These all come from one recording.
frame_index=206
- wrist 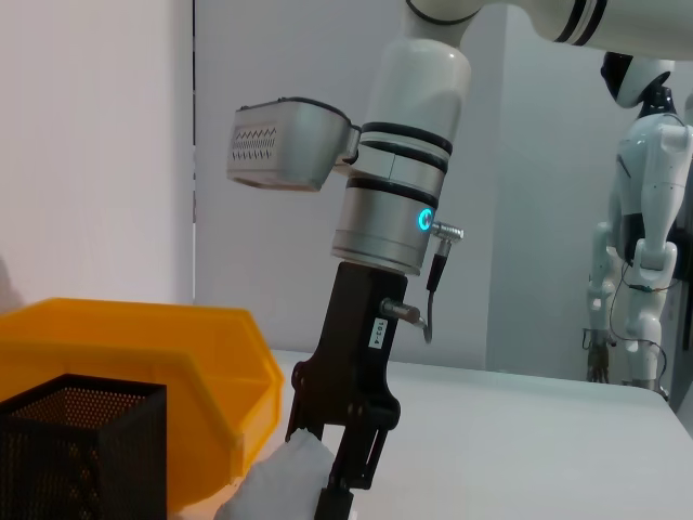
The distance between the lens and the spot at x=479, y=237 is 0.855 m.
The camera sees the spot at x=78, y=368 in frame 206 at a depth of 0.452 m.
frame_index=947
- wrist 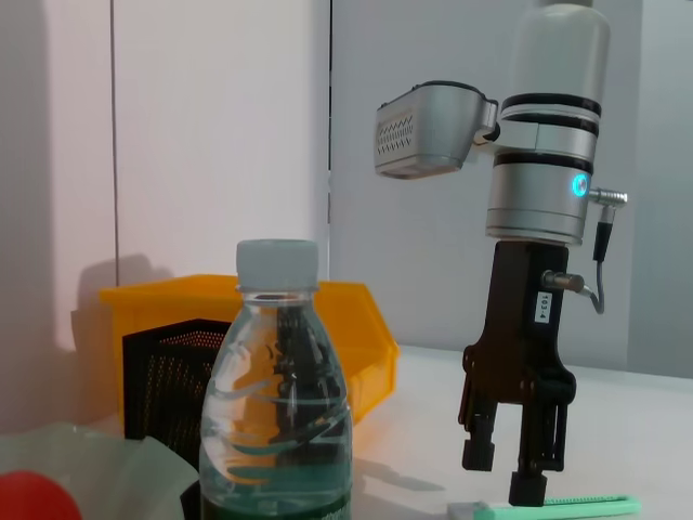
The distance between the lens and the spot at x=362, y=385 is 0.513 m.
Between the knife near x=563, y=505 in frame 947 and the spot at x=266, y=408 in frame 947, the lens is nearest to the spot at x=266, y=408 in frame 947.
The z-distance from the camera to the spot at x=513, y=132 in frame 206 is 2.628 m.
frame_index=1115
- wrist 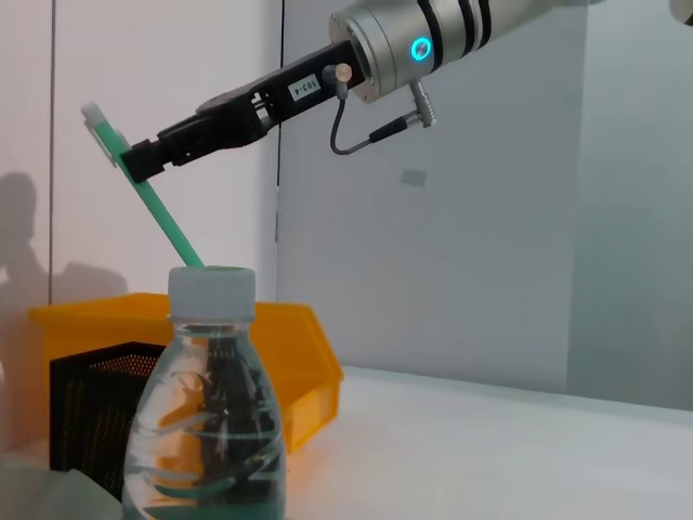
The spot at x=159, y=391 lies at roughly 0.232 m from the camera.
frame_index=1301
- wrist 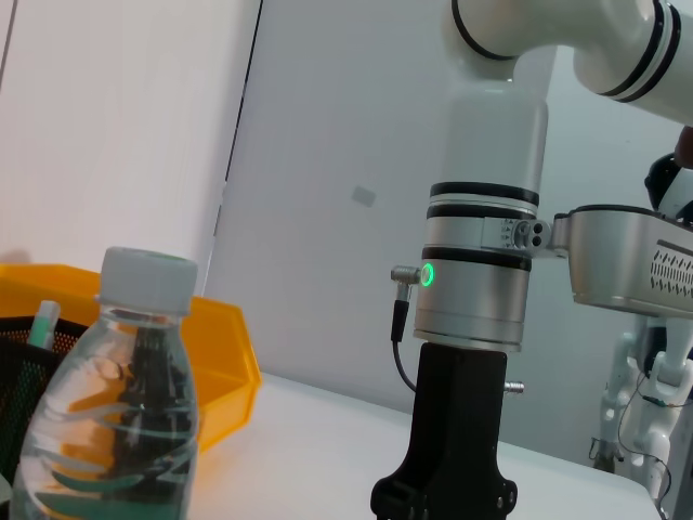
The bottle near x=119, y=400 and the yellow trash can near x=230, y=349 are 0.366 m apart.
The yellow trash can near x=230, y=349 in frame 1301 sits 0.576 m from the camera.
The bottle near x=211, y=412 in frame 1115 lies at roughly 0.224 m from the camera.
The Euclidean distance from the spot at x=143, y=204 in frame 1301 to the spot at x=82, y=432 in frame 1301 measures 0.595 m.
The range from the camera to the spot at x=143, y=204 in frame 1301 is 0.771 m.
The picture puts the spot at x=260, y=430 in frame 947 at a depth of 0.231 m.
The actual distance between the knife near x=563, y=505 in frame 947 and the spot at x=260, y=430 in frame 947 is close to 0.262 m.
